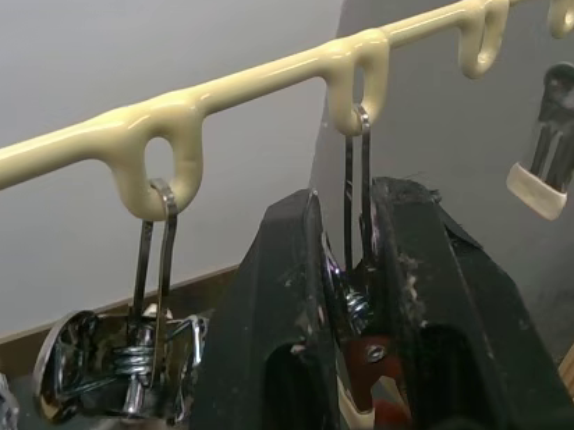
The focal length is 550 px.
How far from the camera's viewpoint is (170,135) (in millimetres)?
90

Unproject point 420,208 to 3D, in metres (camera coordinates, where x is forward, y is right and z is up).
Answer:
(0.087, 0.021, 0.001)

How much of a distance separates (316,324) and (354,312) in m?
0.023

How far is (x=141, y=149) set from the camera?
3.45 inches

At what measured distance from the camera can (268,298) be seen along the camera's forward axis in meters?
0.075

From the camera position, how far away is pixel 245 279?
0.269 feet

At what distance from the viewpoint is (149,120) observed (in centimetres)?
8.8

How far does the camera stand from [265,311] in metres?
0.073

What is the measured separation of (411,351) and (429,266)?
1.2 centimetres

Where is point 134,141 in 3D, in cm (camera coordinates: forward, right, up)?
(8.7, -2.4, 1.2)

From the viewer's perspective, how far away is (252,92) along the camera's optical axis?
0.301 feet

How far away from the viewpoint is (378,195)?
94 mm

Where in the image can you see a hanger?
[279,78]
